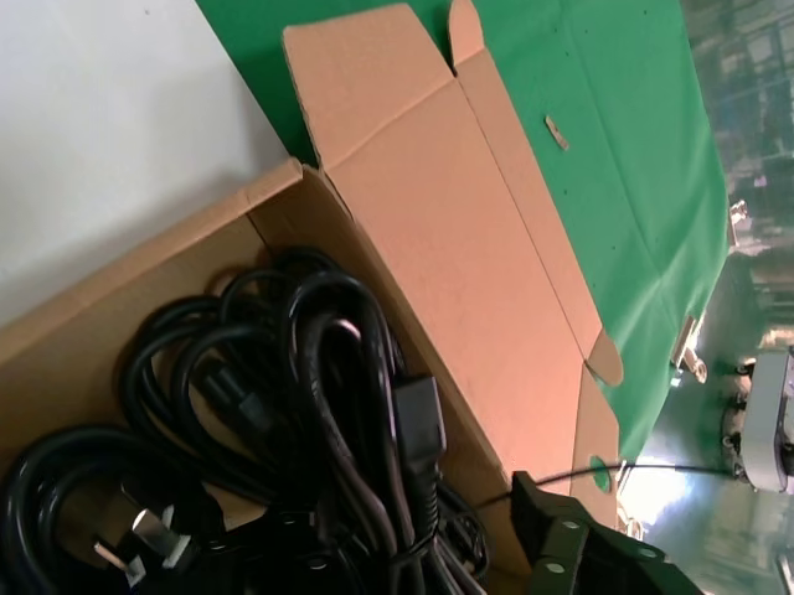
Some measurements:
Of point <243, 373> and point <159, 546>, point <243, 373> is lower.
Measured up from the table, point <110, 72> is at 0.0cm.
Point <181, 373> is 2.0cm above the table.
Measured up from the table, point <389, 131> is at 3.5cm.
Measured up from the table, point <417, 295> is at 5.1cm.
